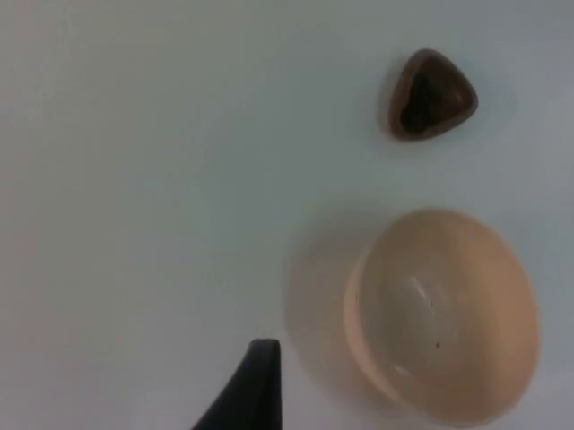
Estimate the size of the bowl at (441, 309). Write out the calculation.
Physical size ≈ 14.5 cm
Edges: (351, 275), (537, 356)
Apparent size = √((537 - 351)² + (356 - 275)²) = 203 px
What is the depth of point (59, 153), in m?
0.37
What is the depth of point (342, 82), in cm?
47.4
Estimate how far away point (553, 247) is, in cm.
50.8
